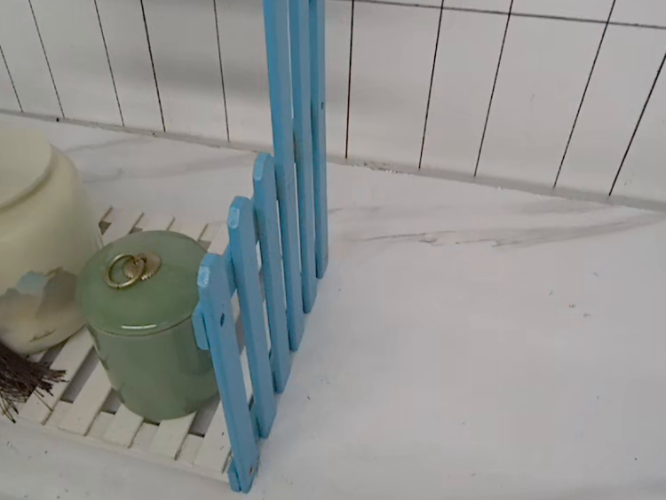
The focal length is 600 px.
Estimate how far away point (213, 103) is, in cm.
64.9
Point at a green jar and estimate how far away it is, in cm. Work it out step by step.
Pixel: (141, 274)
Endpoints: (137, 232), (154, 420)
Size in the image = √((154 − 137)² + (420 − 232)²) = 189 px
Actual size ≈ 11.2 cm
Depth = focal length × actual size / size in the image = 600 × 11.2 / 189 = 35.6 cm
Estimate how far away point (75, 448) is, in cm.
39.7
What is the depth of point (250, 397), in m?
0.388
